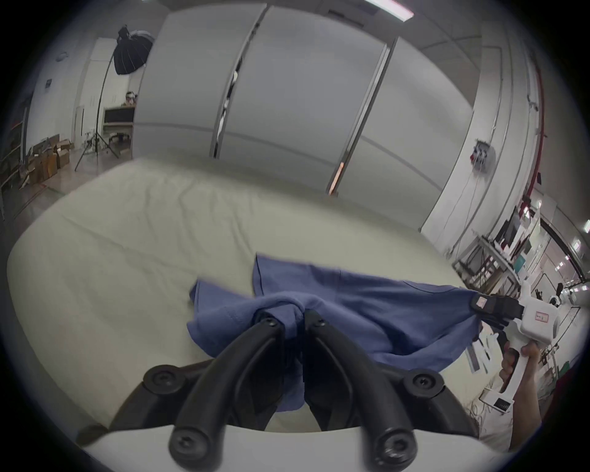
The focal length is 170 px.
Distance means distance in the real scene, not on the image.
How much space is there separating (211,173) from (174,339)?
2.275 feet

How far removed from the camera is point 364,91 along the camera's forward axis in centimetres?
96.3

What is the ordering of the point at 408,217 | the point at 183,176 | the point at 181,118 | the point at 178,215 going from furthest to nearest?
1. the point at 408,217
2. the point at 181,118
3. the point at 183,176
4. the point at 178,215

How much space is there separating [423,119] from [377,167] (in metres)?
0.690

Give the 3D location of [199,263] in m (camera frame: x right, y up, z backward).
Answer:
(-0.195, -0.054, -0.319)

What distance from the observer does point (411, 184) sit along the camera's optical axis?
4.583ft

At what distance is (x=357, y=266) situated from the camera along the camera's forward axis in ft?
1.649

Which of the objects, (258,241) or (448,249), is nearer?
(258,241)

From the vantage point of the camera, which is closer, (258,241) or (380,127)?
(258,241)

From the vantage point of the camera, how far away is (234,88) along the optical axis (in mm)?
940

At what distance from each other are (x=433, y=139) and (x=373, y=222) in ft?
4.090

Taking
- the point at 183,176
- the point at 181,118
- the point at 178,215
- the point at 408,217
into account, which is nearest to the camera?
the point at 178,215

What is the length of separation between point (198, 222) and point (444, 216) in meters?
2.772

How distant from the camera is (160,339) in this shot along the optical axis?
0.179 m

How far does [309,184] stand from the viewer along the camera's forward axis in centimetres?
141.6

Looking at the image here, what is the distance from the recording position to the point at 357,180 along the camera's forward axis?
4.535 feet

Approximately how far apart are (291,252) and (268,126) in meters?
1.128

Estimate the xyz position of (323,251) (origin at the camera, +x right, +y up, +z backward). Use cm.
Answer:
(8.2, -4.3, -50.2)

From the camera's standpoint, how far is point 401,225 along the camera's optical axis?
3.668 ft

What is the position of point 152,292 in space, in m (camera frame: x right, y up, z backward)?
(-0.250, -0.097, -0.229)

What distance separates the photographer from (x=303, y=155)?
127.8 cm

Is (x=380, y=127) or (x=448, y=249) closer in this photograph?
(x=380, y=127)

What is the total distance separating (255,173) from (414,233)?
1.160 metres
